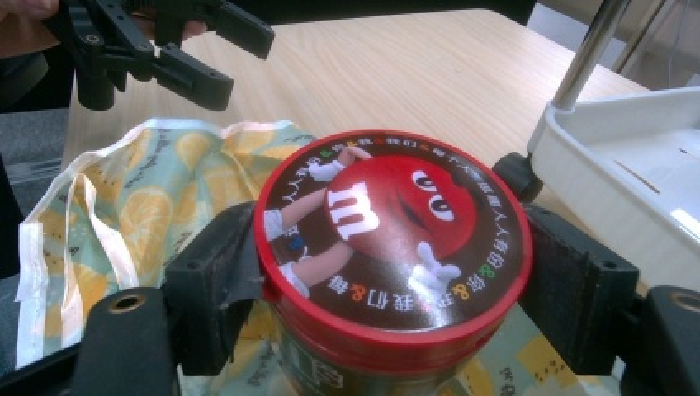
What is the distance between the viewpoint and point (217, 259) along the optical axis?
68mm

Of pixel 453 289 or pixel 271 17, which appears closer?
pixel 453 289

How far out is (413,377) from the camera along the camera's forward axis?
7.0cm

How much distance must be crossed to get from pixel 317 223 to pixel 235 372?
0.124 meters

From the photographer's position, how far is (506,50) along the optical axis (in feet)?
1.527

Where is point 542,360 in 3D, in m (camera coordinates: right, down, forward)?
(0.070, 0.059, 0.129)

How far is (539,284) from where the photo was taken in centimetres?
8.2

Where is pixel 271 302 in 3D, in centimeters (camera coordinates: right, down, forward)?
(-1.7, 2.2, 7.7)

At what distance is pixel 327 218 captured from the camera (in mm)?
80

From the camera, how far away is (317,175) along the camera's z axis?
0.088 metres

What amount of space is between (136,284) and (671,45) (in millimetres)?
1608

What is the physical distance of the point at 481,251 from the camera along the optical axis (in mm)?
76

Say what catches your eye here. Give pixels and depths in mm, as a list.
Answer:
- red lid (395, 236): 77 mm

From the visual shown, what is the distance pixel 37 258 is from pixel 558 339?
0.646ft

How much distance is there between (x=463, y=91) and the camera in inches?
14.94

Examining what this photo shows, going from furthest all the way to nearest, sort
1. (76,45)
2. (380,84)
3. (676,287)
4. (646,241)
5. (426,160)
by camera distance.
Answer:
(380,84) > (76,45) > (646,241) > (426,160) > (676,287)

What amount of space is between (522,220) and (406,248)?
3.0 cm

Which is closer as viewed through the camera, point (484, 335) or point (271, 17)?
point (484, 335)
